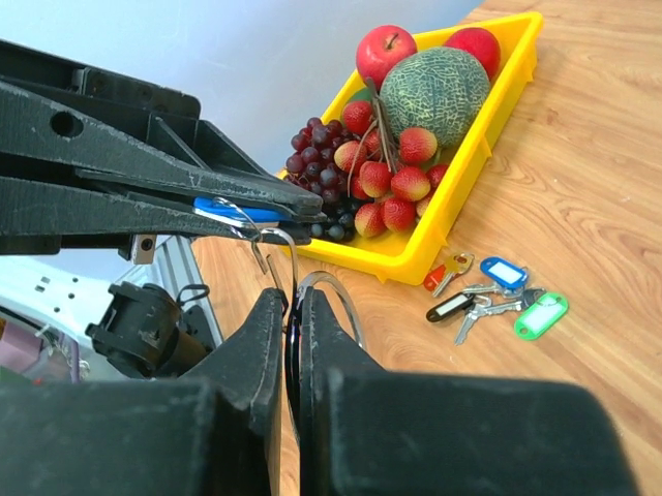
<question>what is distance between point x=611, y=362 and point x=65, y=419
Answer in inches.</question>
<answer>approx. 15 in</answer>
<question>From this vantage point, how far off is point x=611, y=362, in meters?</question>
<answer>approx. 0.34 m</answer>
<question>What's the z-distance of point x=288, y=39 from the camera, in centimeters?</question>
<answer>approx. 67 cm</answer>
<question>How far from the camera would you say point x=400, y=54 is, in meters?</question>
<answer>approx. 0.55 m</answer>
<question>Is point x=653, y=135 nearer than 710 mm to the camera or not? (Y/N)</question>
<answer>Y</answer>
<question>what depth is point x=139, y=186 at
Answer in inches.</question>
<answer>approx. 5 in</answer>
